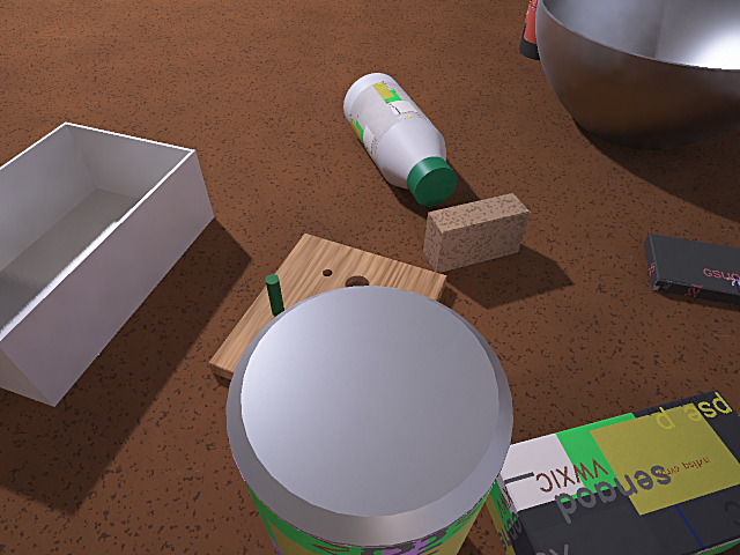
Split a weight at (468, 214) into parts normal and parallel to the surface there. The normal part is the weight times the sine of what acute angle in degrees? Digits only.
90
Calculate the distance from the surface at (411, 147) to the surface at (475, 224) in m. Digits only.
0.08
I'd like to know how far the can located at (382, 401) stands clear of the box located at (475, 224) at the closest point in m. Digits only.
0.12
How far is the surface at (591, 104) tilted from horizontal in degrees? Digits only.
59
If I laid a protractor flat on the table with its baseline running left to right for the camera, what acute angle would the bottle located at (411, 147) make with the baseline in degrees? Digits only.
69
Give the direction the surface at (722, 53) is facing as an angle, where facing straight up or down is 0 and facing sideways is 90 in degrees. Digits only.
59
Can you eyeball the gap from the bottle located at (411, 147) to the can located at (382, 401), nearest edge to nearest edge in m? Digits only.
0.17
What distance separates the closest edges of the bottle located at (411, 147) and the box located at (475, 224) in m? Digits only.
0.03
